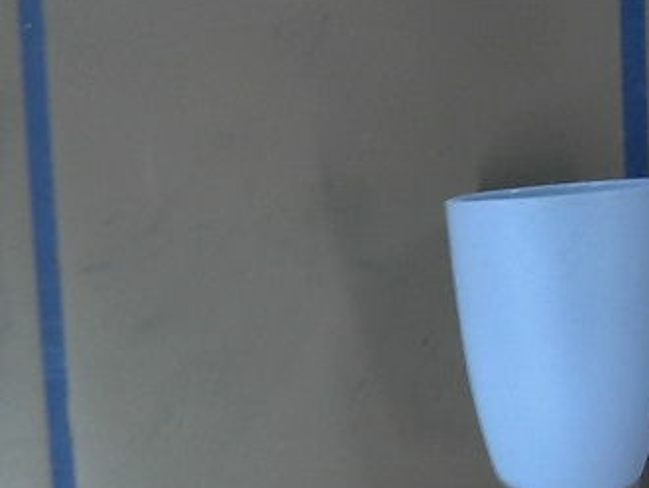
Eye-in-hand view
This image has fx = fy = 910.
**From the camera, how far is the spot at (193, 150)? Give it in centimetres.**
roughly 37.2 cm

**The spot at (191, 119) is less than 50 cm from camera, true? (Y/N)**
Y

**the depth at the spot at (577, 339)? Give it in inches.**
roughly 11.8 in

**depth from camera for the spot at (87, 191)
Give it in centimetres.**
roughly 37.3 cm

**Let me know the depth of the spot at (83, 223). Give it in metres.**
roughly 0.373 m

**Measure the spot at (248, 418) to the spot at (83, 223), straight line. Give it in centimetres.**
roughly 10.4 cm

